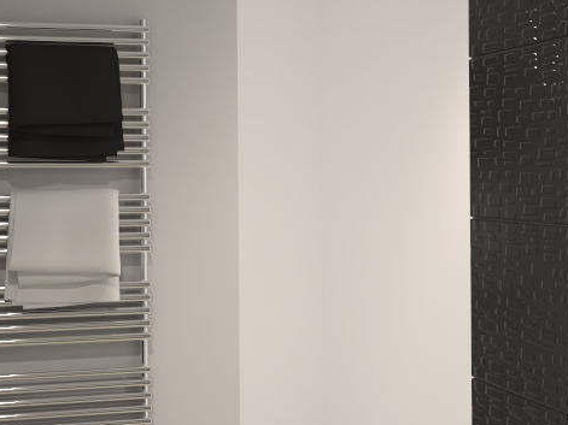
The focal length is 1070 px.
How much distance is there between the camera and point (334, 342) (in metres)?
6.05

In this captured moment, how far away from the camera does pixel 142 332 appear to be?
287 cm

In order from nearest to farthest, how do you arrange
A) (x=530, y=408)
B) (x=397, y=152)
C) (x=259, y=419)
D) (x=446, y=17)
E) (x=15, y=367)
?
(x=530, y=408)
(x=15, y=367)
(x=446, y=17)
(x=397, y=152)
(x=259, y=419)

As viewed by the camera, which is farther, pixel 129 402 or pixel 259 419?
pixel 259 419

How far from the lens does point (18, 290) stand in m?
2.74

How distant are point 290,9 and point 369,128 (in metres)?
1.06

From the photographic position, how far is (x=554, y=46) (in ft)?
5.31

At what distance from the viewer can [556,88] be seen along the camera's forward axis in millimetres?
1615

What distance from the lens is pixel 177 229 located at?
9.59 feet

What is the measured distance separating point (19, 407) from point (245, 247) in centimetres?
333

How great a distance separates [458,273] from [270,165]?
183cm

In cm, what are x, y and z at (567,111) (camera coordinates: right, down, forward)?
(42, -15, 159)

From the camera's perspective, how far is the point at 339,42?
5883 millimetres

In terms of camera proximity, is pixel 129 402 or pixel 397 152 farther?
pixel 397 152

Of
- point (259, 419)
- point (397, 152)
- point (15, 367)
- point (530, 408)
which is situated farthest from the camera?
point (259, 419)

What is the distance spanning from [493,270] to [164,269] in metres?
1.30

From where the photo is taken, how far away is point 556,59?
161 cm

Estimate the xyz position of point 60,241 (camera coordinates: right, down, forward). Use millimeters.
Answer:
(-574, 74, 2736)

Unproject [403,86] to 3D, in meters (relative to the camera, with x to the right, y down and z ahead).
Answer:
(0.57, -0.60, 5.07)

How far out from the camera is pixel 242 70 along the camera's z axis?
6.06m

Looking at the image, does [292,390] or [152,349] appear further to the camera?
[292,390]

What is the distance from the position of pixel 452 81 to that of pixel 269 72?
174 cm

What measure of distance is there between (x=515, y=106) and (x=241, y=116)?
439 cm
